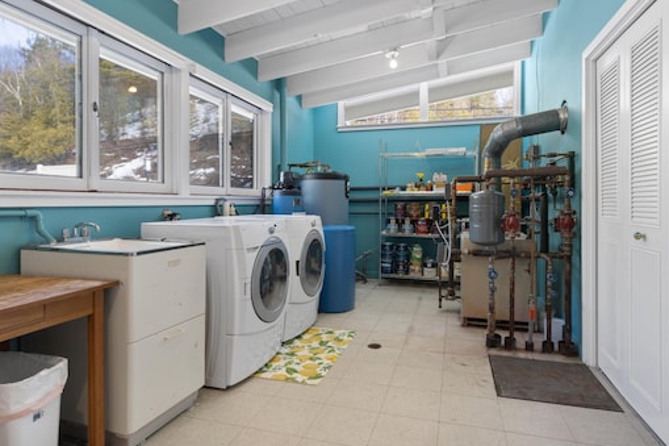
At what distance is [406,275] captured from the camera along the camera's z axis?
4.71 m

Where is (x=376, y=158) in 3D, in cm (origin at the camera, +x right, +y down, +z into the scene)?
(60, -92, 514)

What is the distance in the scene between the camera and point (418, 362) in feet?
8.20

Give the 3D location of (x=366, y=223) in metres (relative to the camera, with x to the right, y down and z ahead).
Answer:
(0.46, -0.01, 5.20)

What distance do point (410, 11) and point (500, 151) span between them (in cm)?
142

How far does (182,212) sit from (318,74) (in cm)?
244

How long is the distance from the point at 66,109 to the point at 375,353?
2.45 metres

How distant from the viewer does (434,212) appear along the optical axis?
15.4 feet

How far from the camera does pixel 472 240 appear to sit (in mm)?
2843

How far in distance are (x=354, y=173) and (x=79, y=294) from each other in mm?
4127

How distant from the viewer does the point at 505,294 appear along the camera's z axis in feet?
10.2

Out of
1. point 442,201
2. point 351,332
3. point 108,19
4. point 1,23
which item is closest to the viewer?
point 1,23

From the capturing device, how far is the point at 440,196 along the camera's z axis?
4576 mm

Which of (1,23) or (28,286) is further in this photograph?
(1,23)

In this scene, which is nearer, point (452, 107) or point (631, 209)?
point (631, 209)

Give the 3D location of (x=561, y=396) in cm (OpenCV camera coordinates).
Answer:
(125, 95, 202)

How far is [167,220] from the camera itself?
2.65 m

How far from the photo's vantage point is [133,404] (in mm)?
1602

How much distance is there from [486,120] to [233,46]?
328 cm

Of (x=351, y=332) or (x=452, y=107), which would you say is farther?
(x=452, y=107)

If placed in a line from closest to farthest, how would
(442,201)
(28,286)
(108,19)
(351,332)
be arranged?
1. (28,286)
2. (108,19)
3. (351,332)
4. (442,201)

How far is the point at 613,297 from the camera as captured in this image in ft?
6.93

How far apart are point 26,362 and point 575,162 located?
3.33 m
